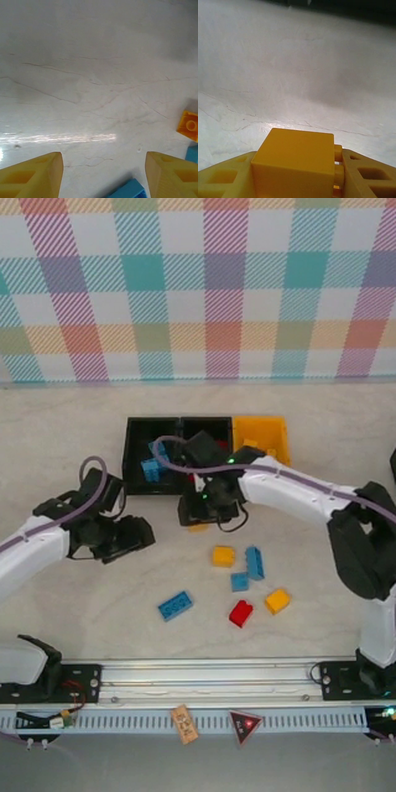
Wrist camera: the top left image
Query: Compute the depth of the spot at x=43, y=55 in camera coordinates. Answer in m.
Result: 0.130
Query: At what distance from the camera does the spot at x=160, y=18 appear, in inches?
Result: 6.5
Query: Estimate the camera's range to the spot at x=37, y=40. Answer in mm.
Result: 126
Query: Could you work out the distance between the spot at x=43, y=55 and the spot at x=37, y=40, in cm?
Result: 1.2
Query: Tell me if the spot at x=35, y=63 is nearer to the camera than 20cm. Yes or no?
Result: yes
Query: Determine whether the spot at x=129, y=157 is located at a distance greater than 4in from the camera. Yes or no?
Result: yes
